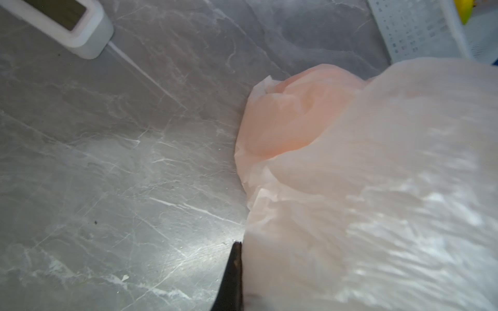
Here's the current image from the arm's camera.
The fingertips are 6.0 inches off the counter.
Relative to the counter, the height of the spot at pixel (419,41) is 2.3 inches.
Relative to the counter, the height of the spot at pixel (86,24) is 1.2 inches.
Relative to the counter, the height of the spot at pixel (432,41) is 2.9 inches.
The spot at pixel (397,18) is 1.6 inches above the counter.
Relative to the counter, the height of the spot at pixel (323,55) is 0.0 inches.
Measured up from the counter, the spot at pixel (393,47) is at 0.7 inches.
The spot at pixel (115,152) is 0.0 inches above the counter.
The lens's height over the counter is 9.6 inches.
